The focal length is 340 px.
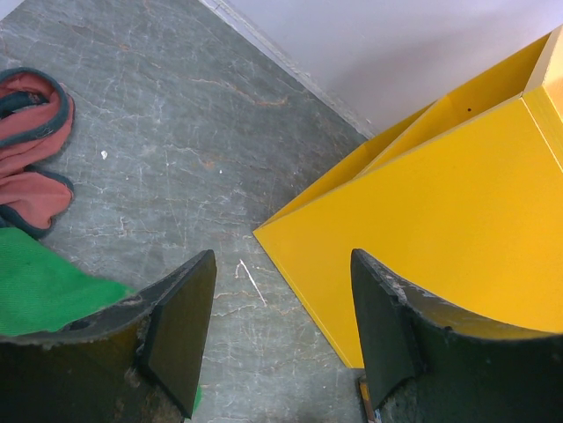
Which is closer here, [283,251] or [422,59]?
[283,251]

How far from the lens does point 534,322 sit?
291 millimetres

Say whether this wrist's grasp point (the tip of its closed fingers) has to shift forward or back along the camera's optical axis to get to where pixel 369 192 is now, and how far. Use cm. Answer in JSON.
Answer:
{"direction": "forward", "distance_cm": 17.6}

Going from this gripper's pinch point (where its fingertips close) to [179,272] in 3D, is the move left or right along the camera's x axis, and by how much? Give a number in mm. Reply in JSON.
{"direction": "left", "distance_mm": 34}

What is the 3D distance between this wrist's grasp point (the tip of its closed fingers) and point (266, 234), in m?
0.30

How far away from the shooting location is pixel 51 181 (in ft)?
1.05

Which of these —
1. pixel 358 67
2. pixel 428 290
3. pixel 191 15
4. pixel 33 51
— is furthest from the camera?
pixel 358 67

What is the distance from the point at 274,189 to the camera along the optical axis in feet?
1.70

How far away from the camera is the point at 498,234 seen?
272 mm

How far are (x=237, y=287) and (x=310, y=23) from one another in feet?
1.43

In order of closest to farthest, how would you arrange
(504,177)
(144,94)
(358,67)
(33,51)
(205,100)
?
(504,177) < (33,51) < (144,94) < (205,100) < (358,67)

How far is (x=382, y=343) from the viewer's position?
99mm

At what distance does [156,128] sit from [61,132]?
11.3 centimetres

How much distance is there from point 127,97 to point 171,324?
408 millimetres

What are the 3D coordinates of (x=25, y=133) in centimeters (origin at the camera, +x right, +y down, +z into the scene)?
(-23.7, -7.0, 30.9)

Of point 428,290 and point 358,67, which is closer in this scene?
point 428,290

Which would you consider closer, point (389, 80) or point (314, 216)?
point (314, 216)

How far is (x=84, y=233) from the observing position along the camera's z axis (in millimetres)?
346

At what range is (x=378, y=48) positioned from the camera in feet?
1.85

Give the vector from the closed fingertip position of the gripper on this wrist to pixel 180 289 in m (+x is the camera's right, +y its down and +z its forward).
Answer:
(-0.028, 0.003, -0.051)

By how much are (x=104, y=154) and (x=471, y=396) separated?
412mm

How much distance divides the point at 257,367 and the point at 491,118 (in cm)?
35.5

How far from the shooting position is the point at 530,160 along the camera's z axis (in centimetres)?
23.4

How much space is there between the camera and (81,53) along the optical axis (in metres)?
0.40

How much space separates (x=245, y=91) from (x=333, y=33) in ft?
0.58

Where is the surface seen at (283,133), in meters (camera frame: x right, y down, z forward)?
(-0.005, -0.128, 0.569)

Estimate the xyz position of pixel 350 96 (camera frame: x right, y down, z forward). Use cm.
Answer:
(12.1, -21.8, 65.3)
